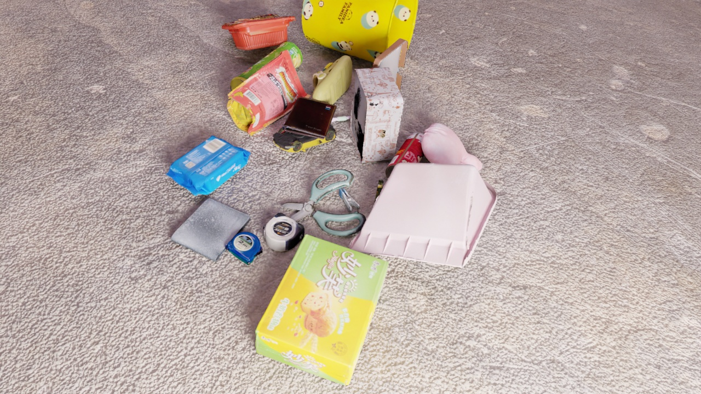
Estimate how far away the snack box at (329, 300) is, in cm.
82.2
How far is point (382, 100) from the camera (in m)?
1.067
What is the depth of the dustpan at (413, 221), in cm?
95.0
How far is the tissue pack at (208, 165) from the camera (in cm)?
102.1
